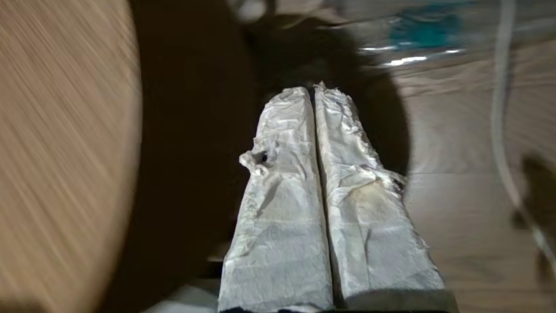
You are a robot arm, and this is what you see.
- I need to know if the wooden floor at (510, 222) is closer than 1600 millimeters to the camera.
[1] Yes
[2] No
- 1
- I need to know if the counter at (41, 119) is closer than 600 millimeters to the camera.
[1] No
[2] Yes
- 2
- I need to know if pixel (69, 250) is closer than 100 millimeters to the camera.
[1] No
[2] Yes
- 1
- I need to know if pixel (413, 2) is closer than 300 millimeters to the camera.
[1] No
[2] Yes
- 1
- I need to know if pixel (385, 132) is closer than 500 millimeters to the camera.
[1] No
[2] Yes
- 1
